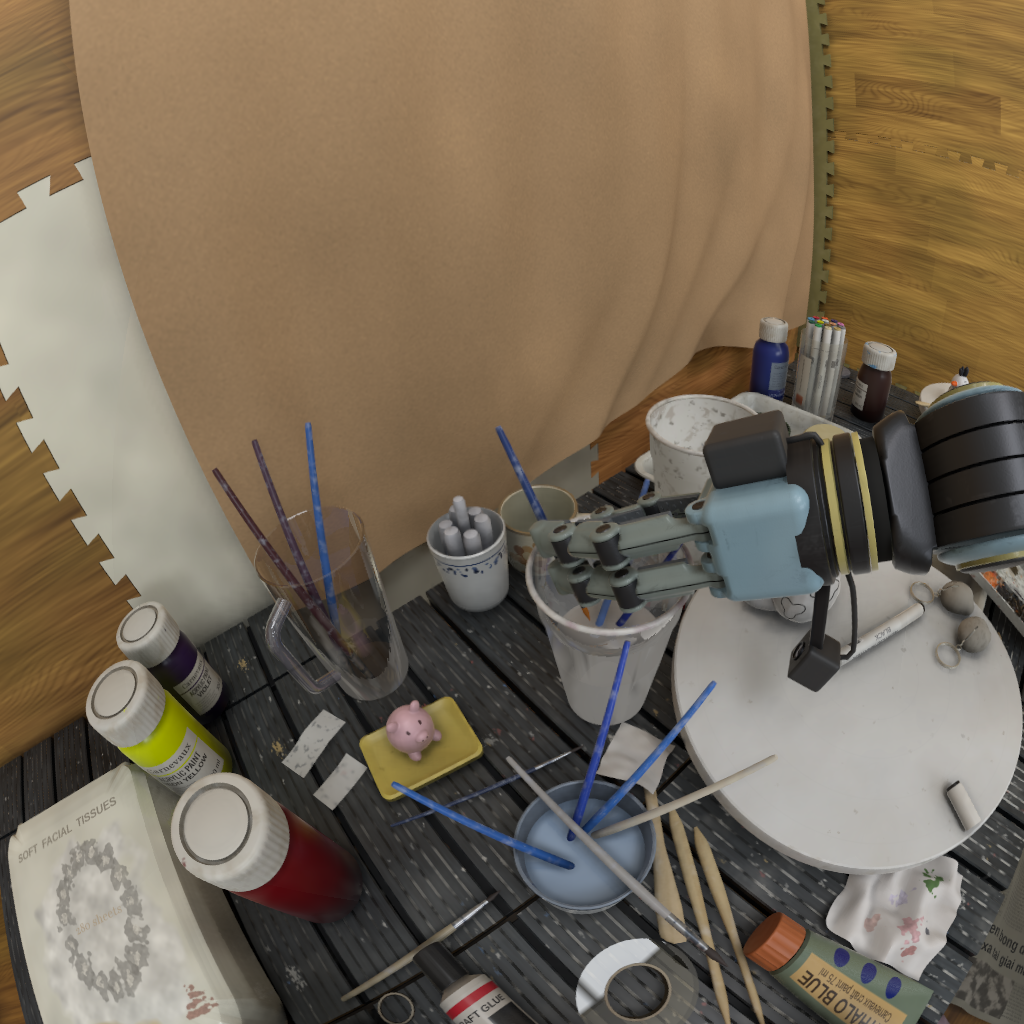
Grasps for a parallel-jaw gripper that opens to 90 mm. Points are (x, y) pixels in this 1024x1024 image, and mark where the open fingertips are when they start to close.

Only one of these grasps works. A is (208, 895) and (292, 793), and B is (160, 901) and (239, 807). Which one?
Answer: A

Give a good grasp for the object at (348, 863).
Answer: [[215, 904], [280, 782]]

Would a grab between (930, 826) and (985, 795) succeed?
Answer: Yes

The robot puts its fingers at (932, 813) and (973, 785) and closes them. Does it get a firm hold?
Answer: Yes

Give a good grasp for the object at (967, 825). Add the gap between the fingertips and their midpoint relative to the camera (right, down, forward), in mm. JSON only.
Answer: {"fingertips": [[942, 819], [973, 798]], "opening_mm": 31, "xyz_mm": [273, 182, 187]}

